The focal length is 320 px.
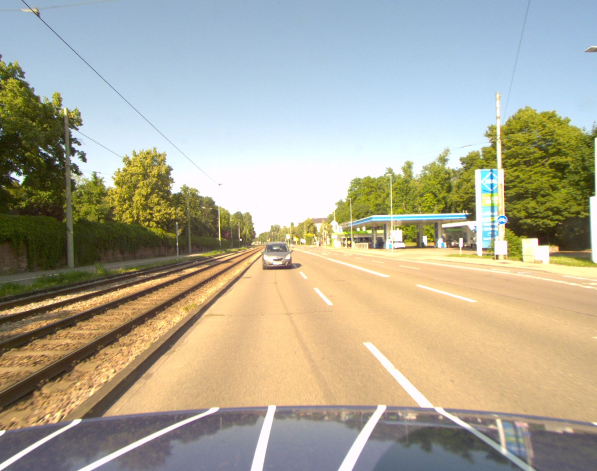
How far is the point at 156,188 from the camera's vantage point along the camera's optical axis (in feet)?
144

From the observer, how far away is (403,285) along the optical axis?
12.3m

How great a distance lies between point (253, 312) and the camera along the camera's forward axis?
7821 mm

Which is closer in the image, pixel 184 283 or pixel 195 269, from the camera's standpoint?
pixel 184 283

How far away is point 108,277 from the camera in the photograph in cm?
1543

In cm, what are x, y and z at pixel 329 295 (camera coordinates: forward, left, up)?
(1019, -89, -190)

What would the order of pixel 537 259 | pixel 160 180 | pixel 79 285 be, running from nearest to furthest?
pixel 79 285, pixel 537 259, pixel 160 180

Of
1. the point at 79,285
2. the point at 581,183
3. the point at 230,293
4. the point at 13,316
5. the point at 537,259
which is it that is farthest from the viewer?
the point at 581,183

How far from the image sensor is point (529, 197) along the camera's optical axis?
35764 mm

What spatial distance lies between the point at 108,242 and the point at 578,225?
188 ft

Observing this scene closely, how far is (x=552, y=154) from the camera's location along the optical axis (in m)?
36.9

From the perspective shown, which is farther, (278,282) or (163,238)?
(163,238)

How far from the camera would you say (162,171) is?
44.8 m

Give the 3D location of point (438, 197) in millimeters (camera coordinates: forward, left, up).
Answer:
(80355, -32540, 8800)

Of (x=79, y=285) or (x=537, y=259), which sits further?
(x=537, y=259)

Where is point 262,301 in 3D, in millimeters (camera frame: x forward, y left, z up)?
(9169, 1082, -1903)

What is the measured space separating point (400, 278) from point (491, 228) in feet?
52.3

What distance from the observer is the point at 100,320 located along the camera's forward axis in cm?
742

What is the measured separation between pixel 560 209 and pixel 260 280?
3398 cm

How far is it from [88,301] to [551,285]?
16108 millimetres

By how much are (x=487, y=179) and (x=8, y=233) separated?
3150 cm

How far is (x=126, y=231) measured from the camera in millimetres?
28517

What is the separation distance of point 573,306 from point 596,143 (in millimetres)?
16626
